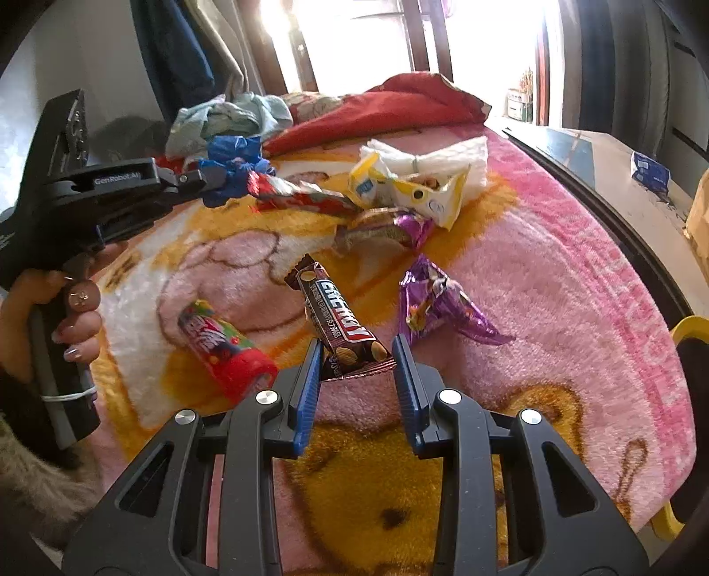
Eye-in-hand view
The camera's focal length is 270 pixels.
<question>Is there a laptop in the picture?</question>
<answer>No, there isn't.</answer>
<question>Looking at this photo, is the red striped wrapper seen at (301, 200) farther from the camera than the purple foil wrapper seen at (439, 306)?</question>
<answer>yep</answer>
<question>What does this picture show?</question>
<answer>A gripper reaches toward wrapped snacks on a colorful fuzzy blanket, while a hand at the left holds a black device.</answer>
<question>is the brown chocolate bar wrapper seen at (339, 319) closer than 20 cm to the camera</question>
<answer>yep</answer>
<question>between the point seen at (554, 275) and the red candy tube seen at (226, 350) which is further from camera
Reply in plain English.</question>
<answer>The point seen at (554, 275) is more distant.</answer>
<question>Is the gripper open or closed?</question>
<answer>The gripper is open.</answer>
